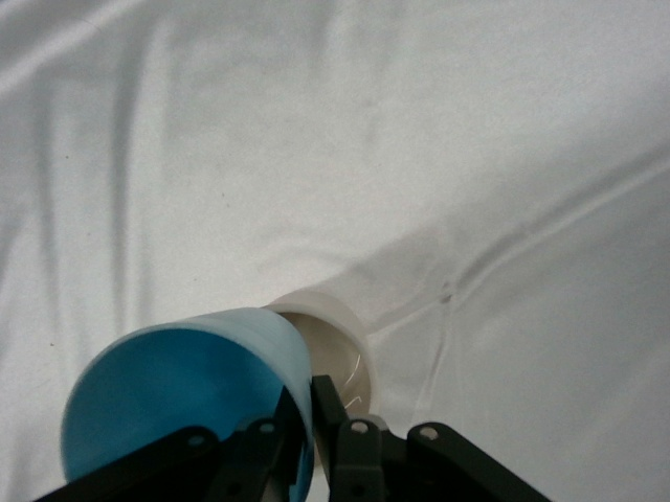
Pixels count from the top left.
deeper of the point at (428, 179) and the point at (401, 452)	the point at (428, 179)
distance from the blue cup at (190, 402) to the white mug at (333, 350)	12 cm
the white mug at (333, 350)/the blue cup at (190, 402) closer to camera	the blue cup
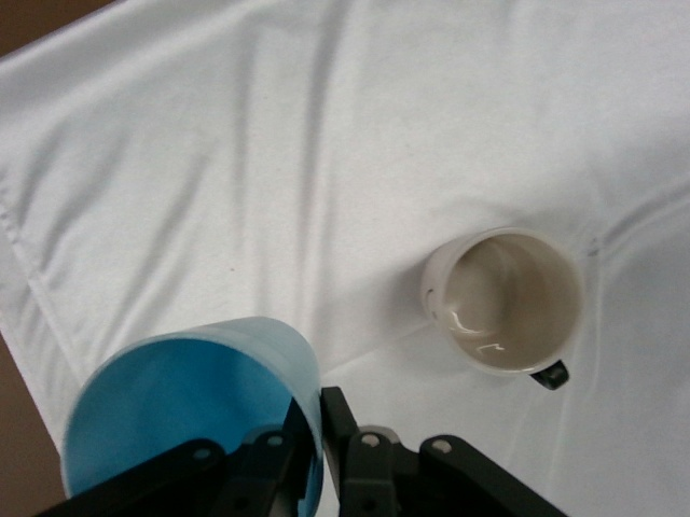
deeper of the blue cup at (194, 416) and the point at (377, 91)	the point at (377, 91)
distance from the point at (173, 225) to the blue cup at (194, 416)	20 cm
